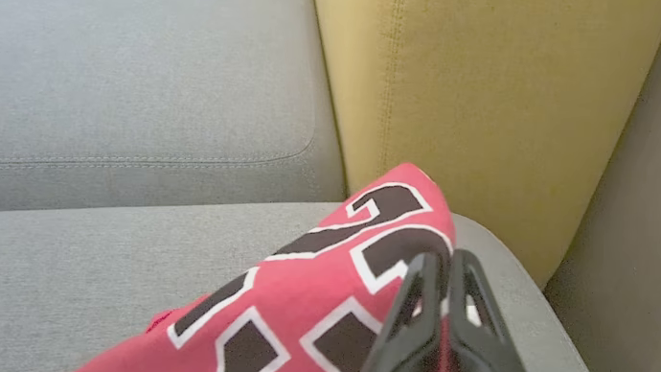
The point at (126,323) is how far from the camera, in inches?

Roughly 11.6 in

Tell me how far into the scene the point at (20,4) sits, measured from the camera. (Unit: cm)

Roughly 81.2 cm

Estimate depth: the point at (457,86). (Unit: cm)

Roughly 43.2 cm

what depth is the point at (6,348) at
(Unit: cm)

Roughly 27.7 cm

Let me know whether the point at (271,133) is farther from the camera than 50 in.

No

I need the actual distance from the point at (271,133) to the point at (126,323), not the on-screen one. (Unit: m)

Roughly 0.310 m

